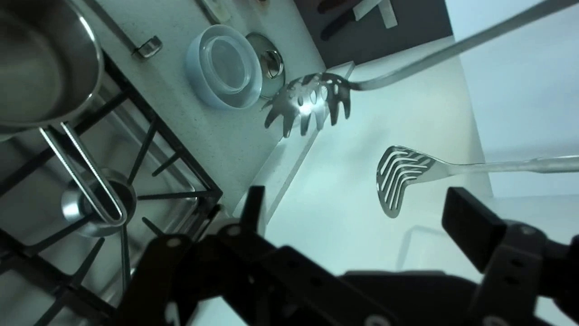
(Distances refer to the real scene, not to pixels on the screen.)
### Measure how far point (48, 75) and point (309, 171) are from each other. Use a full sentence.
The distance from point (48, 75) to point (309, 171) is 49.9 centimetres.

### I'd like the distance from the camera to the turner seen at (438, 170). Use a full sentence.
From the lens, the turner seen at (438, 170) is about 40.7 centimetres away.

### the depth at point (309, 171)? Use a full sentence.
Looking through the camera, point (309, 171) is about 75.5 centimetres away.

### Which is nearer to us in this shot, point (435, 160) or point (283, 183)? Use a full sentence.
Of point (435, 160) and point (283, 183), nearest the camera position is point (435, 160).

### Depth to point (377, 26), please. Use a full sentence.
From where the picture was taken, point (377, 26) is about 98.5 centimetres away.

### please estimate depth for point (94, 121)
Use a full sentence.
By my estimate, point (94, 121) is 52.2 centimetres from the camera.

